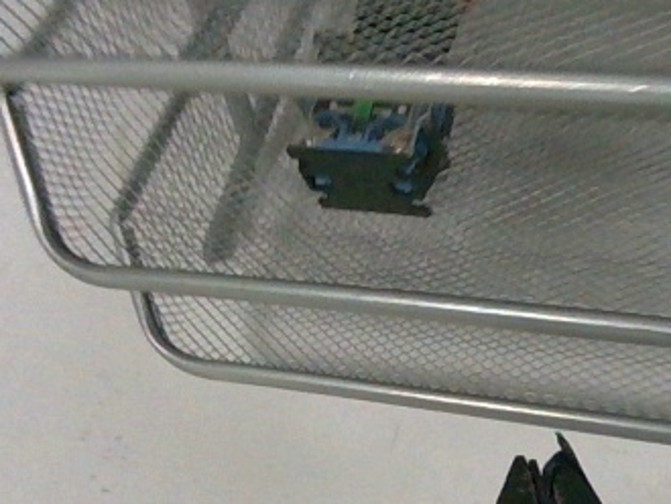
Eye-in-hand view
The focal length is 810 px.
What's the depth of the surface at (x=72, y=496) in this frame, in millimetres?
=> 307 millimetres
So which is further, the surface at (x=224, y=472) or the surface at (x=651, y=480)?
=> the surface at (x=224, y=472)
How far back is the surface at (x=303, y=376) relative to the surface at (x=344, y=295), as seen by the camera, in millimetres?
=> 52 millimetres
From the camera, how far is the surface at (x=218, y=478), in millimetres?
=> 291 millimetres
